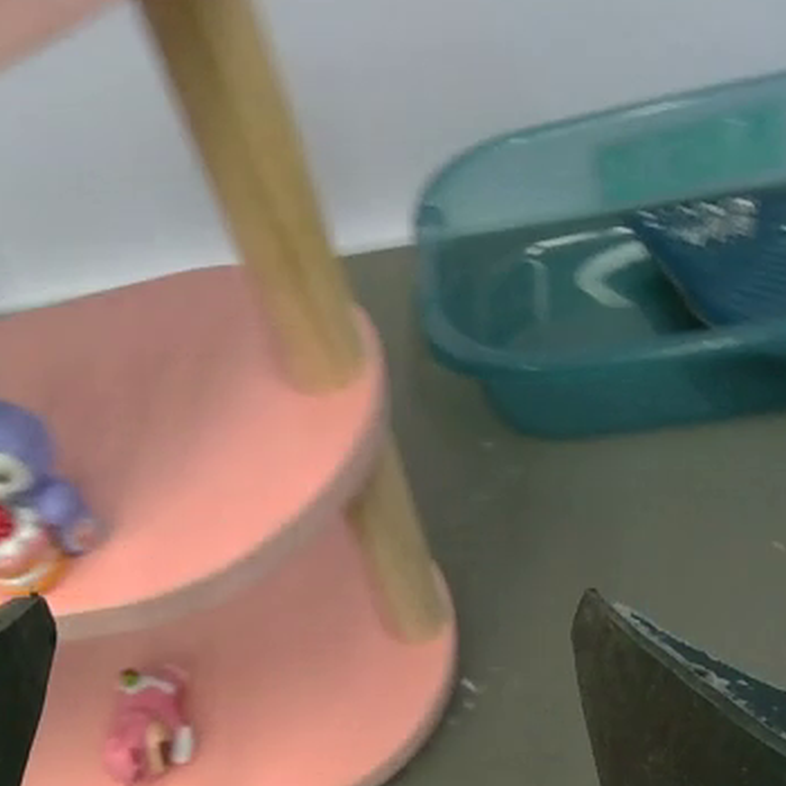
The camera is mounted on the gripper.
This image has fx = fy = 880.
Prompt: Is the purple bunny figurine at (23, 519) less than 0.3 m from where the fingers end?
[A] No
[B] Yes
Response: [B] Yes

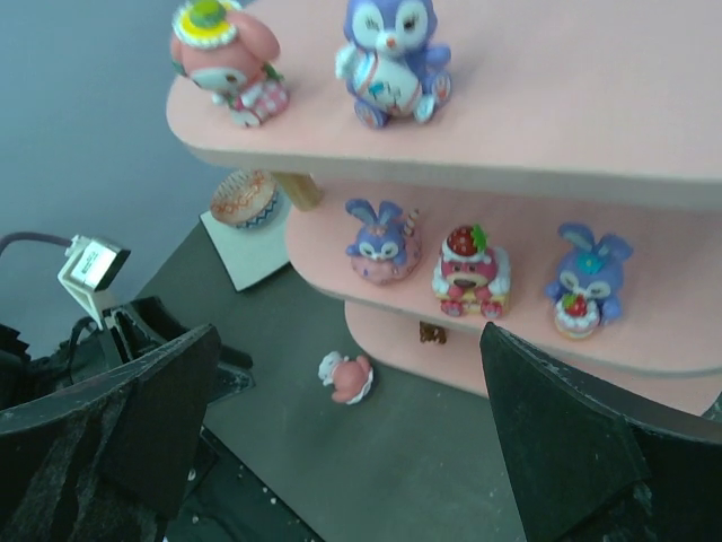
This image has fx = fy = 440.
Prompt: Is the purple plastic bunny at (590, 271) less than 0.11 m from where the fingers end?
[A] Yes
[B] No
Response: [B] No

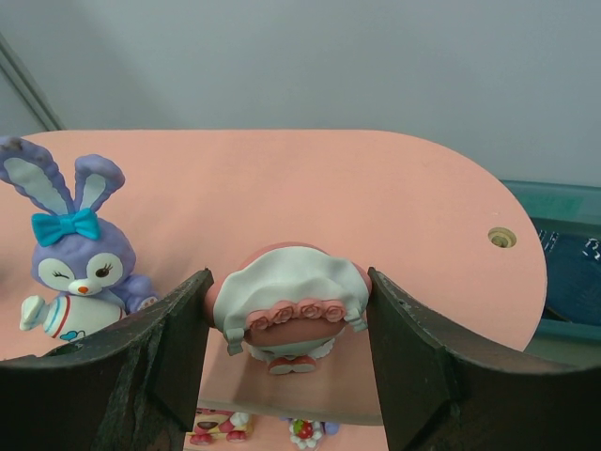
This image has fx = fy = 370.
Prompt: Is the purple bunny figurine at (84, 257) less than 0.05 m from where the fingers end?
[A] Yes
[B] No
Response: [B] No

